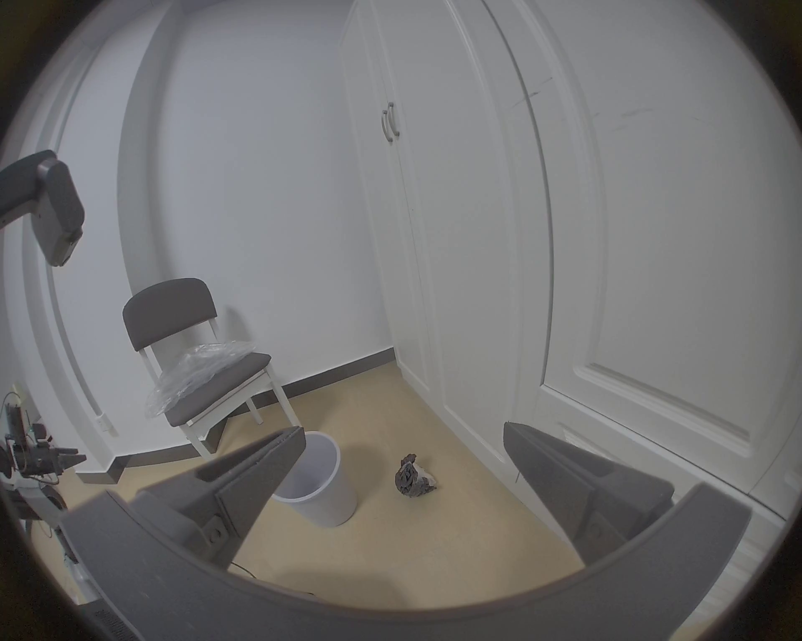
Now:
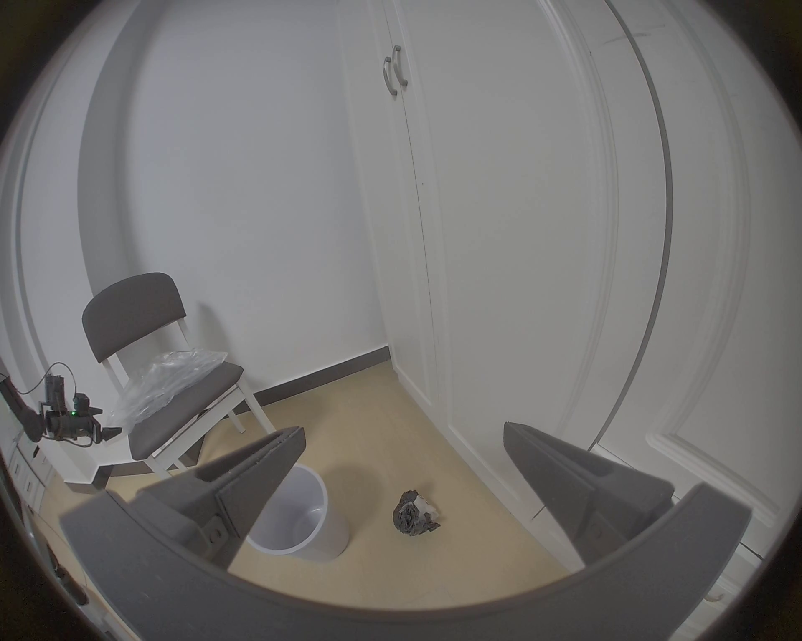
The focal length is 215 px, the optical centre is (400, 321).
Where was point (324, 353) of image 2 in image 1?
[336, 353]
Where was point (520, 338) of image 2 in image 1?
[481, 314]
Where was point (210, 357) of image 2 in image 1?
[243, 346]
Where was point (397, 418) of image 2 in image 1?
[401, 407]
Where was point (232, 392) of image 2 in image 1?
[261, 375]
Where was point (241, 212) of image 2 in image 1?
[266, 229]
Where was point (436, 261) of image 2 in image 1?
[425, 266]
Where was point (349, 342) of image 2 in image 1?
[359, 343]
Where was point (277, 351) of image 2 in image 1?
[295, 350]
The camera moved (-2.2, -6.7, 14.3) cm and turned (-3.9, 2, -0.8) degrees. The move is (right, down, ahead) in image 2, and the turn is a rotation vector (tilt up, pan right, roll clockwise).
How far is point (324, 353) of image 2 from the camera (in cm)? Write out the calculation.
Same point in image 1: (336, 353)
Lens distortion: small
Corrected for the turn = (336, 353) rotated by (3.9, -2, 0.8) degrees = (328, 337)
Disparity in y = 337 − 353 = -16 px
Pixels from centre = 337 − 321 = 16 px
Depth = (focal length × move down − pixels from centre × move ahead) / disparity = (215 × (-6.7) − 16 × 14.3) / (-16) = (-1440.5 − 228.8) / (-16) = -1669.3 / (-16) = 104.3 cm
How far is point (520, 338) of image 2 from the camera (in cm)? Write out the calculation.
Same point in image 1: (481, 314)
Lens distortion: too large to triangulate
Estimated depth ≈ 28.9 cm
